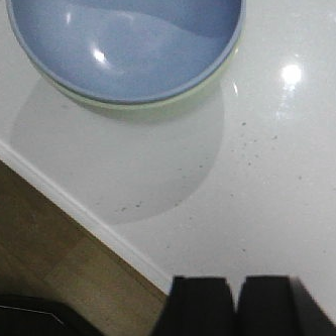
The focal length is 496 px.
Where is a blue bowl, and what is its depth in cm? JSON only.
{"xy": [124, 15], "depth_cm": 34.1}
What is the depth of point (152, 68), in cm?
33.2
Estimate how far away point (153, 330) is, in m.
0.09
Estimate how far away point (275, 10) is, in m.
0.37
